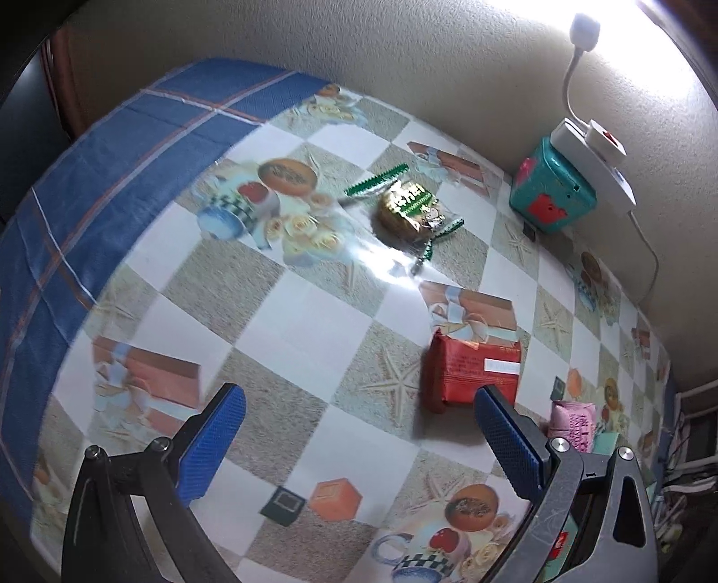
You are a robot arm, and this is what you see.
Of pixel (x=158, y=225) and pixel (x=360, y=502), nearest the camera position is pixel (x=360, y=502).
As the crow flies, pixel (x=190, y=171) to pixel (x=557, y=276) is 38.3 cm.
From the viewpoint of this photo, pixel (x=190, y=171) is 18.6 cm away.
The estimated depth of pixel (x=394, y=470) from the camera is 15.0 cm.
The camera's distance to pixel (x=310, y=519) comes out to 12.7 cm.
Pixel (x=394, y=470) and pixel (x=158, y=225) are 24.0 cm apart.
From the camera's viewpoint, the closer of pixel (x=557, y=276) and pixel (x=235, y=469) is pixel (x=235, y=469).
